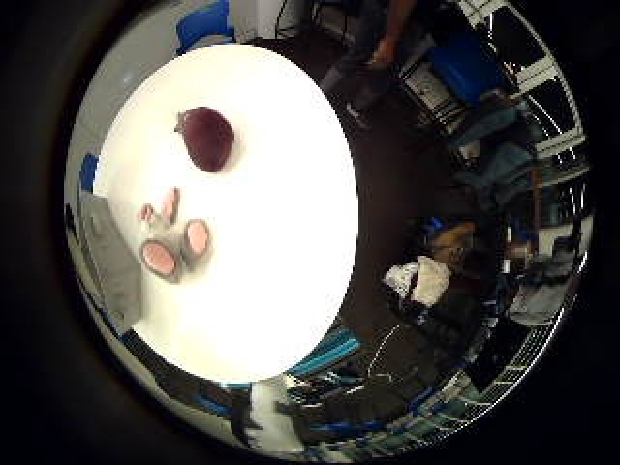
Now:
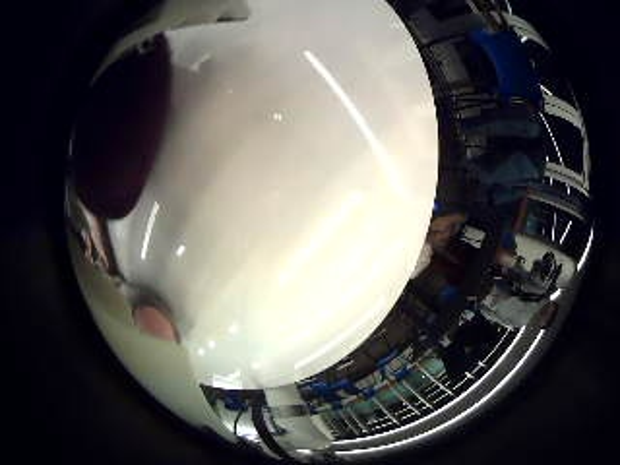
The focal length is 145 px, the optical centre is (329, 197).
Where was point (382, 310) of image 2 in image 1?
[339, 275]
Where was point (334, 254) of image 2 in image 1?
[286, 209]
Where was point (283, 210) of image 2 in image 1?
[264, 186]
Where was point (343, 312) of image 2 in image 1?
[300, 259]
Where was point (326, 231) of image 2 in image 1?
[281, 196]
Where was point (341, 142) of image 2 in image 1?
[286, 161]
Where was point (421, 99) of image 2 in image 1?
[331, 134]
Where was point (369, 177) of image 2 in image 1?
[299, 173]
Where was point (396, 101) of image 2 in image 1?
[312, 140]
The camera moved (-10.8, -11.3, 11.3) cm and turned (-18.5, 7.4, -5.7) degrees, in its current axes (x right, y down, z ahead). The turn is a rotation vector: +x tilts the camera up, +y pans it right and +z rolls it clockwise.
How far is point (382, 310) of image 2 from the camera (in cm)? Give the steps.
In image 1: (339, 275)
Lens distortion: too large to triangulate
Depth by eye ≈ 17.5 cm
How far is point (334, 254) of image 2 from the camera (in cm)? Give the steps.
In image 1: (286, 209)
Lens distortion: small
Without the rotation = (286, 209) rotated by (18.5, -7.4, 5.7) degrees = (264, 155)
Parallax in y = 155 - 254 = -99 px
Pixels from centre = 155 - 197 = -42 px
Depth = (focal length * move down - pixels from centre * move ahead) / parallax = (145 * (-11.3) - (-42) * 11.3) / (-99) = (-1638.5 - (-474.6)) / (-99) = -1163.9 / (-99) = 11.8 cm
